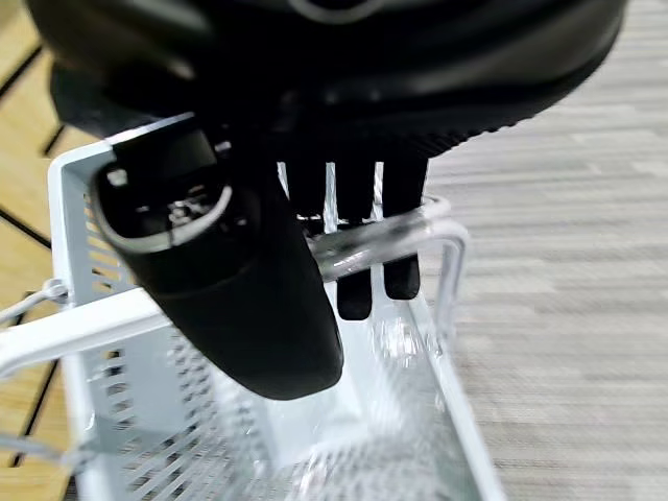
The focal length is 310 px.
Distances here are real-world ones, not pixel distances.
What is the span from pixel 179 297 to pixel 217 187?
2.1cm

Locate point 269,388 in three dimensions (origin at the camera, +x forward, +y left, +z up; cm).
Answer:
(8.5, 1.7, -3.5)

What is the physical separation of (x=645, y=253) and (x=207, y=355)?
93.9 centimetres

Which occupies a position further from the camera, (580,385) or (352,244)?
(580,385)

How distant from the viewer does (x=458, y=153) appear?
0.942 m

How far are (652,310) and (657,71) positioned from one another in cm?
92.3

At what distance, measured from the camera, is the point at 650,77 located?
987 mm

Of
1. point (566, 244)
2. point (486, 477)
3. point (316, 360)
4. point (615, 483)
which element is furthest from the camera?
point (566, 244)

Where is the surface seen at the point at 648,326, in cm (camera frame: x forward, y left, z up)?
(60.1, -61.2, -12.6)

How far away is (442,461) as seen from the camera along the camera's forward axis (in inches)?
10.27

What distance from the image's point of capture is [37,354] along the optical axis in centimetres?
11.7

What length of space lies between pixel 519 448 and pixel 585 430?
117 mm

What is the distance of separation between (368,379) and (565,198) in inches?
29.01

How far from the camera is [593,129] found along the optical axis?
90.4cm

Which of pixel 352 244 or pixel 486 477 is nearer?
pixel 352 244

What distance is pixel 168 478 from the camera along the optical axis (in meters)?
0.251

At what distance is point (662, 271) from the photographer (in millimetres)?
653

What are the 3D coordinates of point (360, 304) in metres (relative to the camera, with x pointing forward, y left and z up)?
(0.115, -0.010, -0.016)

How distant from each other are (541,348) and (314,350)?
0.697m

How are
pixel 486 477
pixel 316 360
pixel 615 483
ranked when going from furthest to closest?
1. pixel 615 483
2. pixel 486 477
3. pixel 316 360

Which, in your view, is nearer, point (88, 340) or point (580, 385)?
point (88, 340)

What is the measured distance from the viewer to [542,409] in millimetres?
562

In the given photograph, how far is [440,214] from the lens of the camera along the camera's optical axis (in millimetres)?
96
